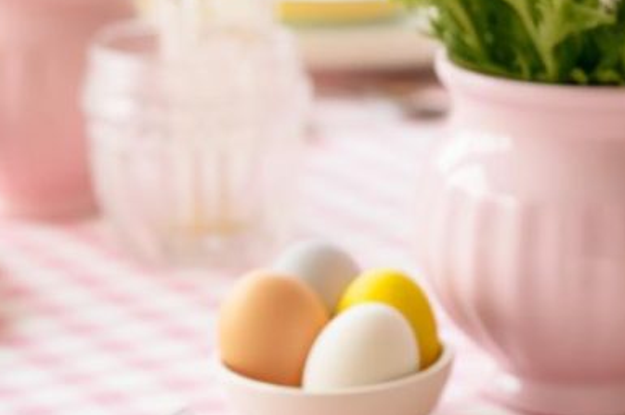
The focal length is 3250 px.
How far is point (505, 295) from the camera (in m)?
1.38
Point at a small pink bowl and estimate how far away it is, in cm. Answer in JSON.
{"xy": [340, 412], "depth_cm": 132.0}
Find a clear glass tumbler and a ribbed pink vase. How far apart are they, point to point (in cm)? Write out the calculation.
Clear glass tumbler: at (197, 143), depth: about 161.3 cm
Ribbed pink vase: at (586, 235), depth: about 136.6 cm
Offset in the image plane: about 18.9 cm
Depth offset = 161.3 - 136.6 = 24.7 cm
Total distance = sqrt(offset in the image plane^2 + depth offset^2) = sqrt(18.9^2 + 24.7^2) = 31.1 cm
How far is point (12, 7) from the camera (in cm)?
169.8
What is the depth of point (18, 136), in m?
1.70
